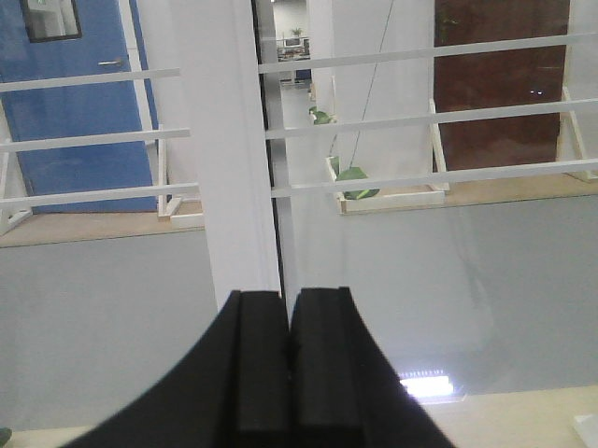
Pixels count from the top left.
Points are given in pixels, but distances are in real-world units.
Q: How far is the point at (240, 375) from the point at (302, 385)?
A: roughly 0.012 meters
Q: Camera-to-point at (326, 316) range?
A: About 0.098 meters.
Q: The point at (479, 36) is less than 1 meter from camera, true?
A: Yes
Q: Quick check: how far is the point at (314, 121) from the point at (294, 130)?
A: That's roughly 0.027 meters.
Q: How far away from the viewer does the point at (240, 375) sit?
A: Roughly 0.084 meters.
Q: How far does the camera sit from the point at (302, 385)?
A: 0.079 meters, roughly.
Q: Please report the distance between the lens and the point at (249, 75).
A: It's about 0.468 meters away.
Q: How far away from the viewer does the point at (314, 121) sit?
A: That's 0.549 meters.
